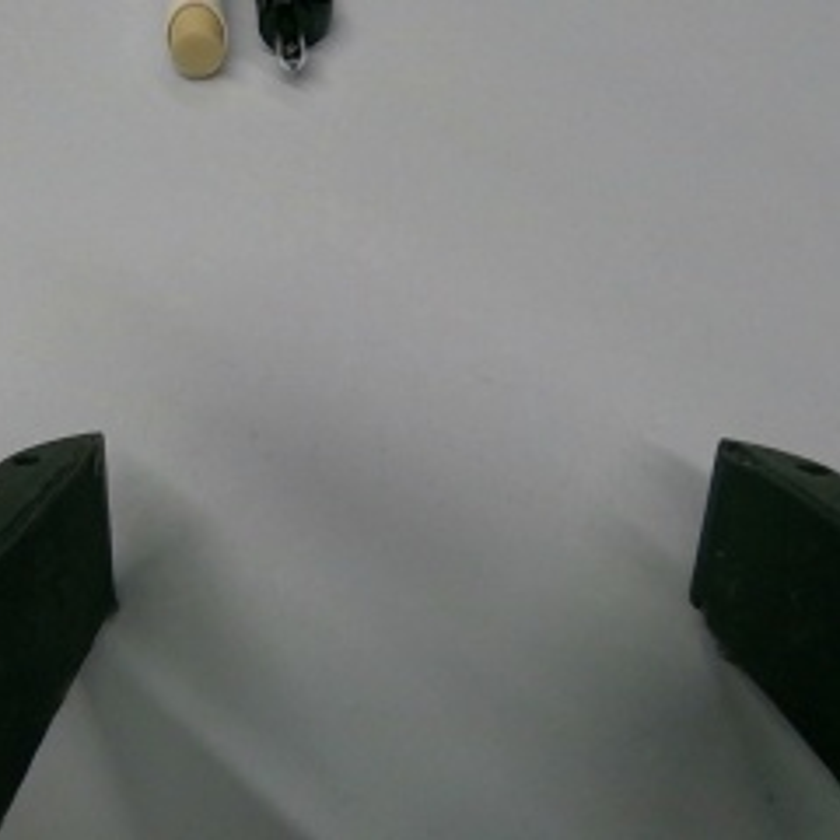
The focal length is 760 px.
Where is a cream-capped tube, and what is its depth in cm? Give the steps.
Location: (201, 43)
Opposite edges: (169, 40), (225, 40)
Apparent span = 225 - 169 = 56 px
Physical span ~ 1.1 cm
Distance from the camera = focal length * physical span / apparent span = 760 * 1.1 / 56 = 14.9 cm
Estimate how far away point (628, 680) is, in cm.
9.8
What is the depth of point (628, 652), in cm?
9.9
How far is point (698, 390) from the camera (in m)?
0.119
